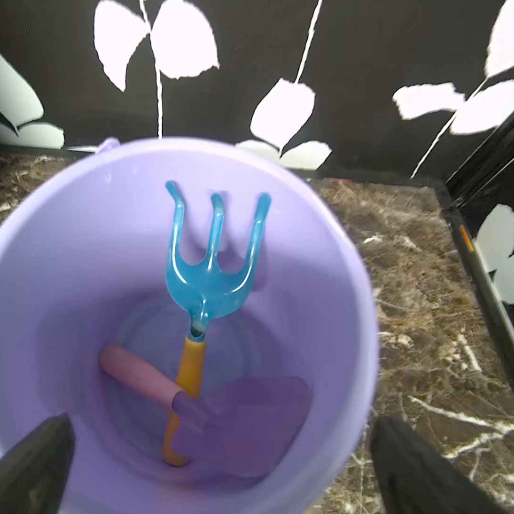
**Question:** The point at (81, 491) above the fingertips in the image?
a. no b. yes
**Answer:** a

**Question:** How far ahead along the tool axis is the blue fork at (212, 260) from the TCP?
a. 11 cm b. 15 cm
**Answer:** b

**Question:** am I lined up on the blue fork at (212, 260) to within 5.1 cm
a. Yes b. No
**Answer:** a

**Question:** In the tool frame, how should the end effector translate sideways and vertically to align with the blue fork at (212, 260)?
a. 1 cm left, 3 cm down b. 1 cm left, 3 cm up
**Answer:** a

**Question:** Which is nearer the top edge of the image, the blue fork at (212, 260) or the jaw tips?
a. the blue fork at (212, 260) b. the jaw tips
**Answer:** a

